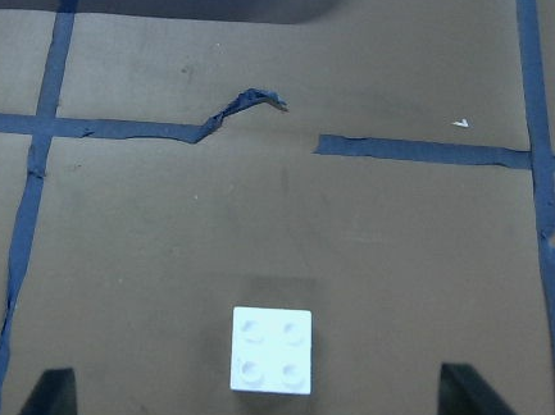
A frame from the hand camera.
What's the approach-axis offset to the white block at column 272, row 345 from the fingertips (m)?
Still 0.076 meters.
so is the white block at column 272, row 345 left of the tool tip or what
No.
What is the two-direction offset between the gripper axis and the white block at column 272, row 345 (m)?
Go 0.013 meters to the right and 0.022 meters down.
